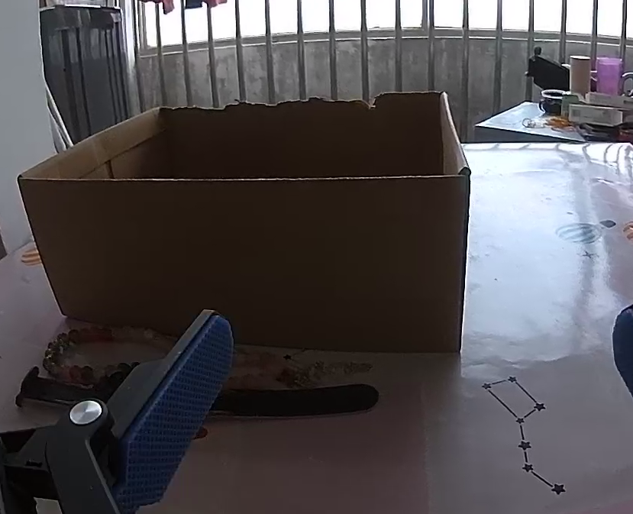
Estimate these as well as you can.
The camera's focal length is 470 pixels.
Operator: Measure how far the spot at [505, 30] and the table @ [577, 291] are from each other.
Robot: Looks like 188.4 cm.
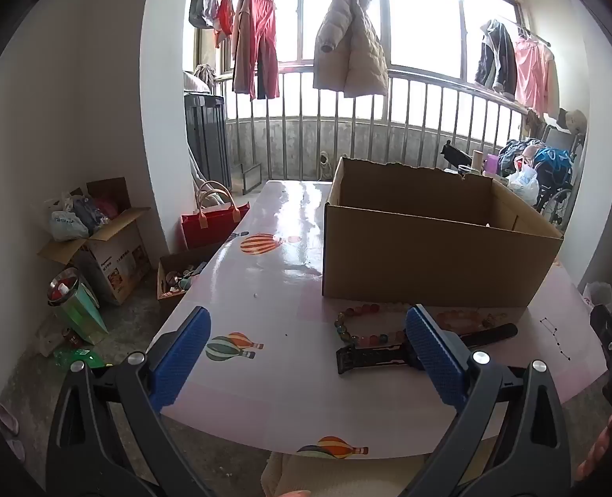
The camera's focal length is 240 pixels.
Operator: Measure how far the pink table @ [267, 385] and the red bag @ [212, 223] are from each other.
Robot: Looks like 93.8 cm.
